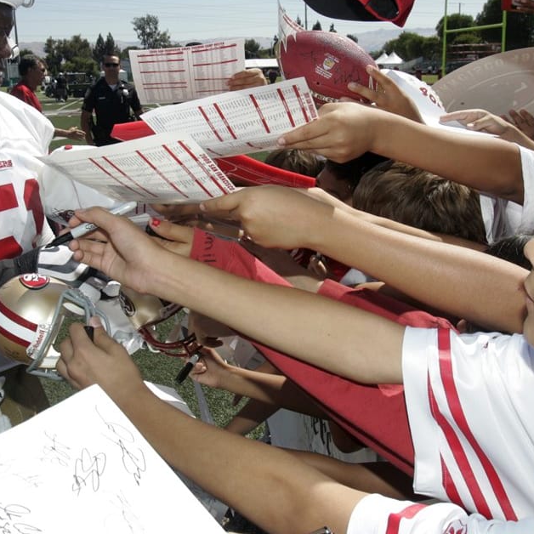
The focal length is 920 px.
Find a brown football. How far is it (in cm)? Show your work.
Pixel: (326, 64)
Opposite edges: (280, 46), (372, 81)
Size in pixels = √((372 - 280)² + (81 - 46)²) = 98 px
Physical size ≈ 22.5 cm
Distance from the camera = focal length · physical size / size in pixels = 920 · 22.5 / 98 = 211.2 cm
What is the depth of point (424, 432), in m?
1.347
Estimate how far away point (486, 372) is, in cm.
134.8
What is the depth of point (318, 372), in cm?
144.7
